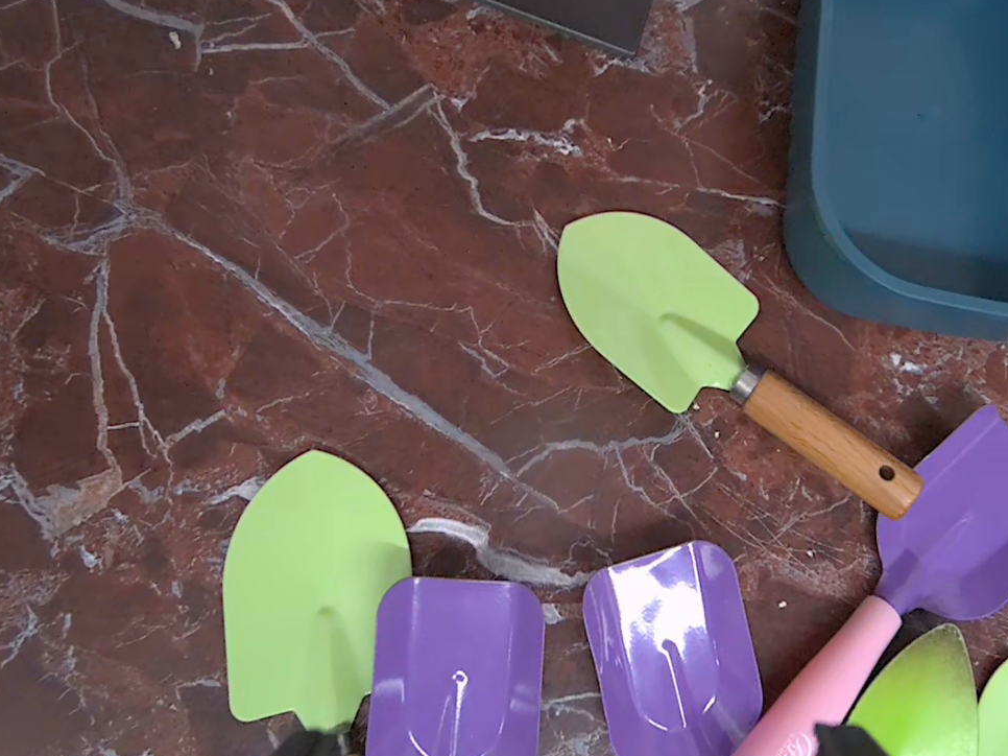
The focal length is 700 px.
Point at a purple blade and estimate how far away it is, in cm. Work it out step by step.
Location: (665, 603)
Endpoints: (602, 701), (756, 667)
Apparent span = √((756 − 602)² + (701 − 667)²) = 158 px
Physical span ≈ 6.5 cm
Depth = focal length × physical span ÷ apparent span = 700 × 6.5 ÷ 158 = 28.8 cm
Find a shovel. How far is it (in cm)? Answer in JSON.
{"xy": [456, 703], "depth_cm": 28.1}
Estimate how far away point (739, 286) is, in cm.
34.2
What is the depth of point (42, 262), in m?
0.31
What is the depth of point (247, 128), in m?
0.33
